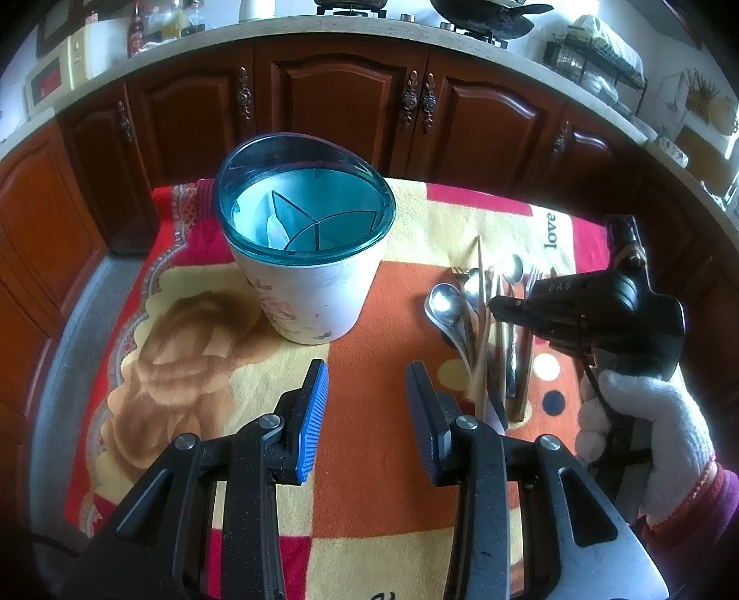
* **distance camera to point <346, 278> (centimeters):** 17
* **sensor-to-blanket @ <370, 462> distance (centimeters):** 19
* **point <215, 322> distance from lens (centimeters):** 25
* **farther from camera (point <456, 237> vs point <265, 345>):** point <456, 237>
* **point <215, 322>–the blanket @ <370, 462> distance (centimeters):** 19
